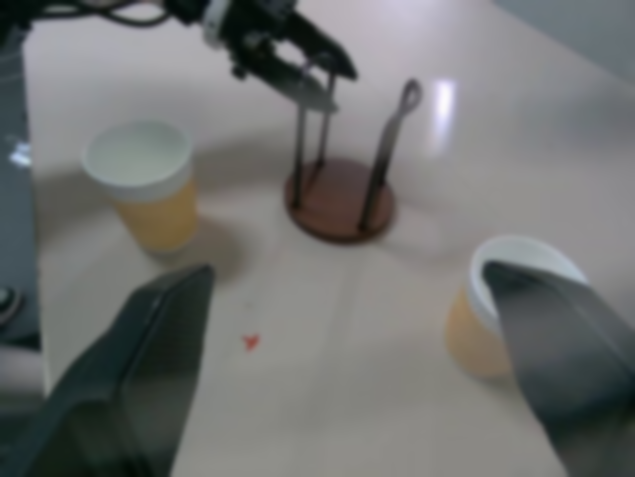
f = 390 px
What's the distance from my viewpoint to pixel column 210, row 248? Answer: 329 mm
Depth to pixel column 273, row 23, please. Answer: 292 mm
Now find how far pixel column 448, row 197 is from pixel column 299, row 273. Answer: 180 mm
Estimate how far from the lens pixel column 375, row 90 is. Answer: 508 mm
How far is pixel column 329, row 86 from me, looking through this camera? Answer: 323 mm
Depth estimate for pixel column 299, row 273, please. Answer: 321 mm
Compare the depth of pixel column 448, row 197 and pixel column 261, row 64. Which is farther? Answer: pixel column 448, row 197
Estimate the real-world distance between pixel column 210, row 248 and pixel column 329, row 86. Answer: 167 mm
